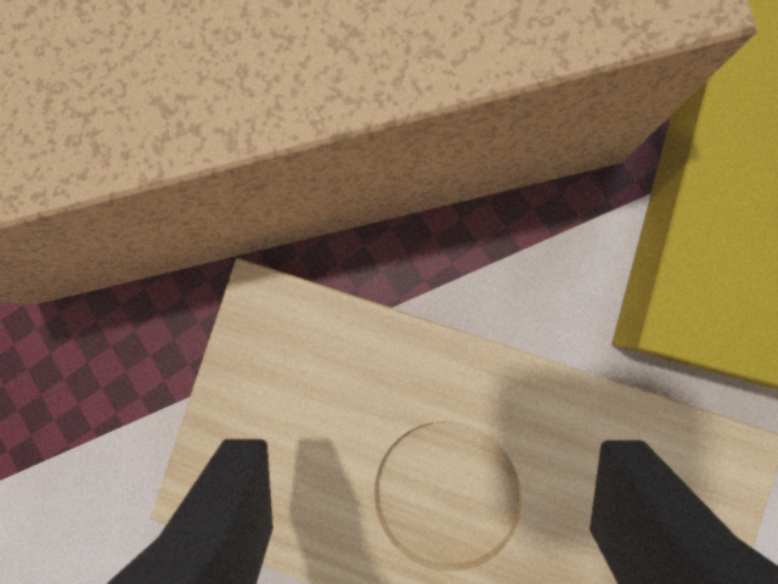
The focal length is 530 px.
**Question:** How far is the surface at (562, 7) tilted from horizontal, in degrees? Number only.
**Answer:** 0

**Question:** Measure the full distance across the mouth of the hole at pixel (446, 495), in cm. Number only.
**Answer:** 3.9

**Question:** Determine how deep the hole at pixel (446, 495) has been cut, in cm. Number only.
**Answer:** 0.5

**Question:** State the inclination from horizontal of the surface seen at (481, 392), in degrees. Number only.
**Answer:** 0

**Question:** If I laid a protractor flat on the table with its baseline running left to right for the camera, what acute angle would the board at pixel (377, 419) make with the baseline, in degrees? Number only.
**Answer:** 18

